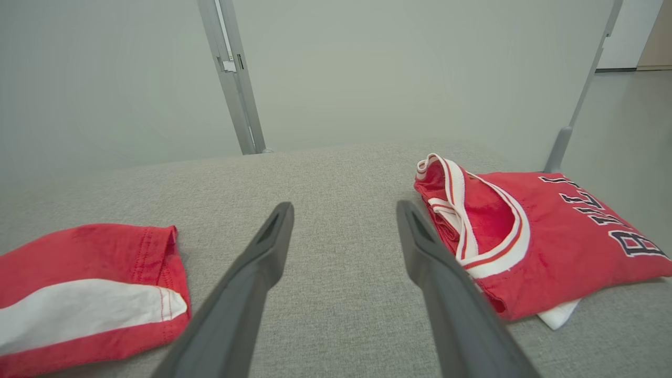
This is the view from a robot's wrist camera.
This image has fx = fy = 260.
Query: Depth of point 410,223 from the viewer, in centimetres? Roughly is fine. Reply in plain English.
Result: Point 410,223 has a depth from the camera of 9 centimetres.
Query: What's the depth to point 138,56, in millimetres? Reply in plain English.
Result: Point 138,56 sits 619 millimetres from the camera.
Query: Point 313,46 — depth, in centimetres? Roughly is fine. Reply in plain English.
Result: Point 313,46 has a depth from the camera of 65 centimetres.
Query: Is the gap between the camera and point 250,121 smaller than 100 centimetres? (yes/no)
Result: Yes.
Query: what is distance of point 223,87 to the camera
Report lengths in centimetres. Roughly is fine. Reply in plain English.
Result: The range from the camera to point 223,87 is 68 centimetres.
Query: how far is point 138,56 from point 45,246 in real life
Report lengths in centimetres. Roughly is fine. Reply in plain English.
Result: In the real scene, point 45,246 and point 138,56 are separated by 63 centimetres, point to point.
